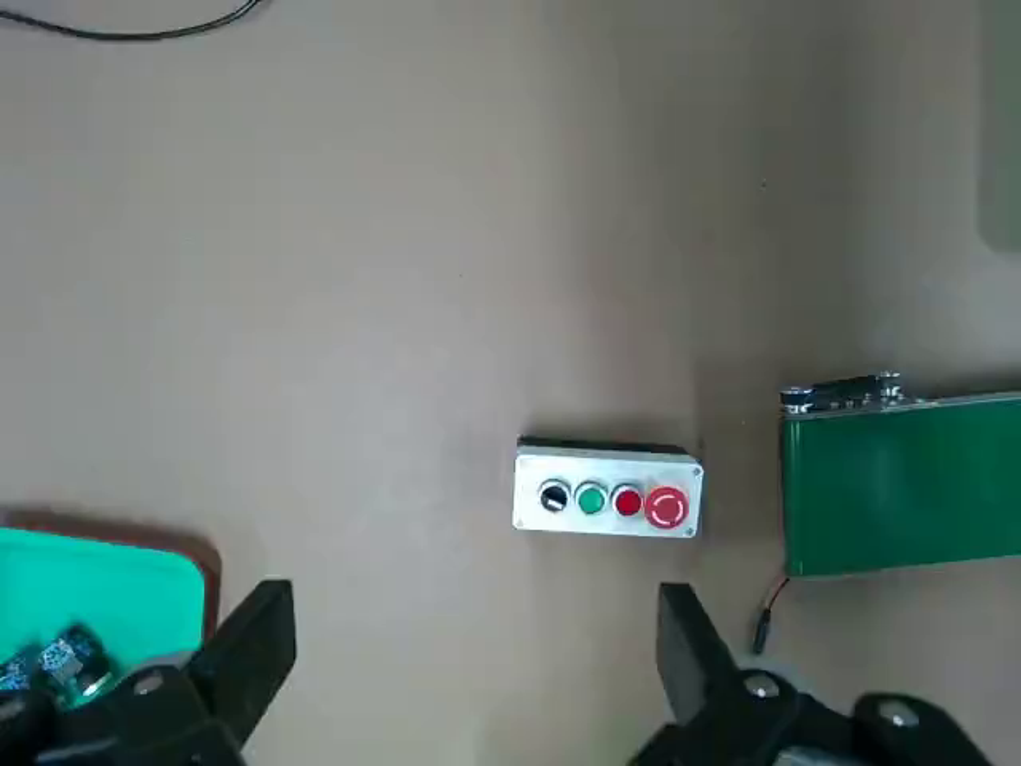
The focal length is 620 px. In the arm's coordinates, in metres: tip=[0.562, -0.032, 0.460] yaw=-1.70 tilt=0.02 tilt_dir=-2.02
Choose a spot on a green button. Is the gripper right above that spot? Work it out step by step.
Green button: at (591, 498)
Spot straight below the gripper: (503, 380)
Offset right in the picture ≈ 0.079 m
Offset up in the picture ≈ -0.099 m
Picture right, in the arm's axes = (cos(yaw), sin(yaw)) = (cos(-1.70), sin(-1.70)) = (-0.129, -0.992)
Picture up, in the arm's axes = (-sin(yaw), cos(yaw)) = (0.992, -0.129)
Move = offset right * picture right + offset up * picture up = 0.079 * (-0.129, -0.992) + (-0.099) * (0.992, -0.129) = (-0.108, -0.066) m
Target = tip + move = (0.562, -0.032) + (-0.108, -0.066) = (0.454, -0.098) m
Length of the move = sqrt((-0.108)^2 + (-0.066)^2) = 0.127 m
Lined up (within 0.02 m)? 0.127 >= 0.02, so no
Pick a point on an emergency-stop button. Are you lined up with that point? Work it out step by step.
Emergency-stop button: at (664, 503)
Spot straight below the gripper: (503, 380)
Offset right in the picture ≈ 0.143 m
Offset up in the picture ≈ -0.100 m
Picture right, in the arm's axes = (cos(yaw), sin(yaw)) = (cos(-1.70), sin(-1.70)) = (-0.129, -0.992)
Picture up, in the arm's axes = (-sin(yaw), cos(yaw)) = (0.992, -0.129)
Move = offset right * picture right + offset up * picture up = 0.143 * (-0.129, -0.992) + (-0.100) * (0.992, -0.129) = (-0.118, -0.129) m
Target = tip + move = (0.562, -0.032) + (-0.118, -0.129) = (0.444, -0.161) m
Length of the move = sqrt((-0.118)^2 + (-0.129)^2) = 0.175 m
Lined up (within 0.02 m)? 0.175 >= 0.02, so no
